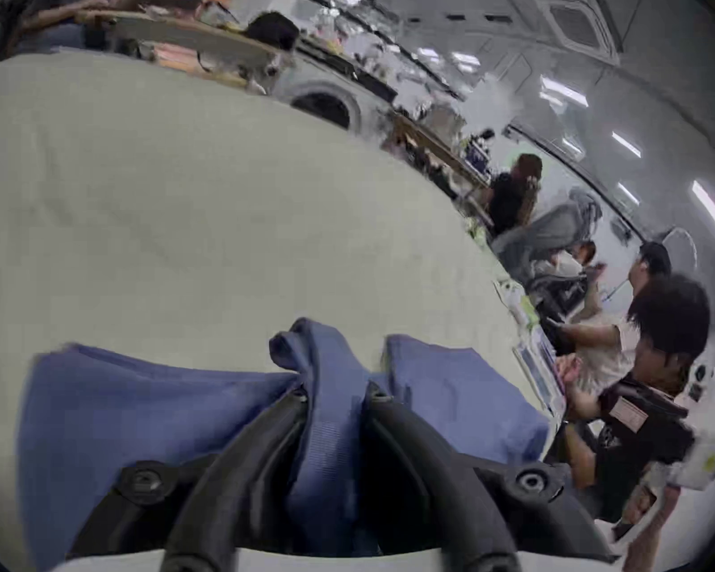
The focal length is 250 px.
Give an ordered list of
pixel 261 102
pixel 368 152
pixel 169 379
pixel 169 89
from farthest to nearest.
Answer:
pixel 368 152
pixel 261 102
pixel 169 89
pixel 169 379

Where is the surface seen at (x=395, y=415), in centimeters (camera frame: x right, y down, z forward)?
(1.3, 4.4, 7.8)

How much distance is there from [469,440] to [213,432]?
20.1 cm

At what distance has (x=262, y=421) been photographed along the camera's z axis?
0.07m

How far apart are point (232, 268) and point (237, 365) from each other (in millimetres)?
82

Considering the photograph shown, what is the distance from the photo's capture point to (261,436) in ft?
0.22

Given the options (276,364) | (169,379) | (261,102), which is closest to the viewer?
(169,379)

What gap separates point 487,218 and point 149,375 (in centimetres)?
141.0

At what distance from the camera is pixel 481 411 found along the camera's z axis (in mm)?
219

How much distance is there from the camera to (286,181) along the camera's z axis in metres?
0.33

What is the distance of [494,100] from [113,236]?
286.46 inches

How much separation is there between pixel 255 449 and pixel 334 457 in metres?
0.03

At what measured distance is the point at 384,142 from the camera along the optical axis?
1.31m

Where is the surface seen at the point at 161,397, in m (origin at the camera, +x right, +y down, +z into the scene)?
(-0.093, 0.057, 0.092)

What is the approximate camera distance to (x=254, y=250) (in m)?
0.21

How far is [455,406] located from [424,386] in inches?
1.61

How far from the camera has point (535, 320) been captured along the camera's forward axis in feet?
2.00

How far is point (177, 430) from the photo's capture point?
0.09 meters

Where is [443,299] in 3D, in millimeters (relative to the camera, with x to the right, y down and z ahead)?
(132, 22, 378)

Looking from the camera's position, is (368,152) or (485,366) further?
(368,152)

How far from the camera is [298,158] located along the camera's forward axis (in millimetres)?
414

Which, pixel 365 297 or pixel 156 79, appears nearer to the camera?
pixel 365 297

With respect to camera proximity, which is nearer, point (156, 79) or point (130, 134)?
point (130, 134)
